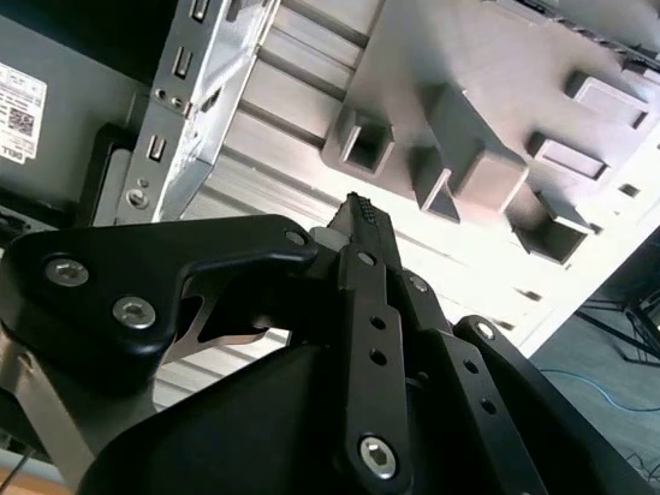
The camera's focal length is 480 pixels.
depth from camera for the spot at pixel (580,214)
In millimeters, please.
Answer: 383 millimeters.
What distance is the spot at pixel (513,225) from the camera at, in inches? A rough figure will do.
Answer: 15 inches.
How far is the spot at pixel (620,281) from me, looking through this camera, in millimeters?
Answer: 1350 millimeters.
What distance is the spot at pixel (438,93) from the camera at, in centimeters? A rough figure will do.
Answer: 34 centimeters.
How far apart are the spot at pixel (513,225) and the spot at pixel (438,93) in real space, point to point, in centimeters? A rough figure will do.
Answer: 13 centimeters.
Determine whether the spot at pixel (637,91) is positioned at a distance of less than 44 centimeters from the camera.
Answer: Yes.
